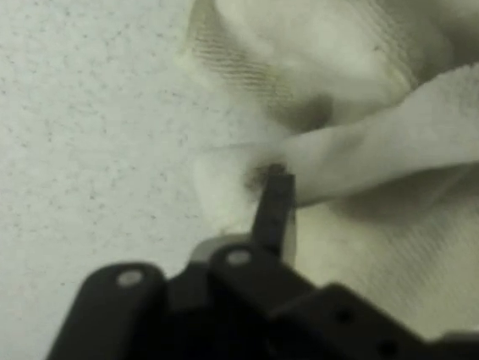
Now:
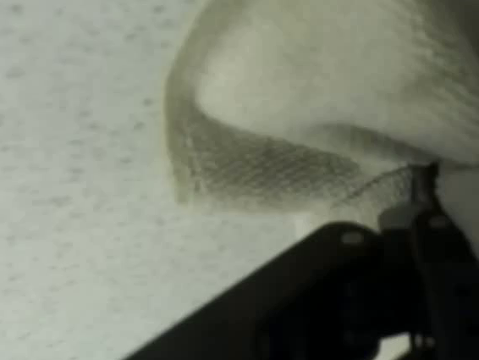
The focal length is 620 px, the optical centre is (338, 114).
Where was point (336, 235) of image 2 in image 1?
on the gripper
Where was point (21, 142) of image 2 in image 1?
out of view
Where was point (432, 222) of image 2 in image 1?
on the gripper
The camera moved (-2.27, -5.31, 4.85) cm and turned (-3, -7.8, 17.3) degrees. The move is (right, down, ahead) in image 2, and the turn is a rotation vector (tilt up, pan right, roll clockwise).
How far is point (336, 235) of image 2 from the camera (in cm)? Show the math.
In image 1: it moves with the camera, so can't triangulate
Depth ≈ 11.9 cm
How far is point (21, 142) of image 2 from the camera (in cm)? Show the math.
In image 1: out of view, so can't triangulate
Depth ≈ 15.5 cm
